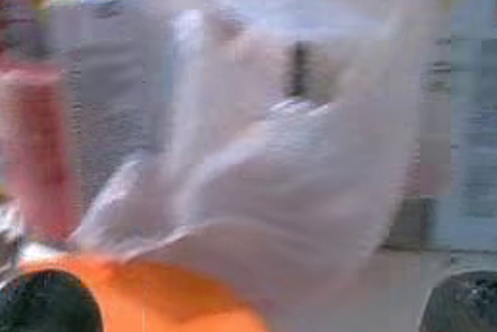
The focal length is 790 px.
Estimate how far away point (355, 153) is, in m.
0.253
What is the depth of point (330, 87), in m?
0.247
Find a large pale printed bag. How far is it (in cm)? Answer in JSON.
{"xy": [270, 193], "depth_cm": 25.4}
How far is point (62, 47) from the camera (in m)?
0.279
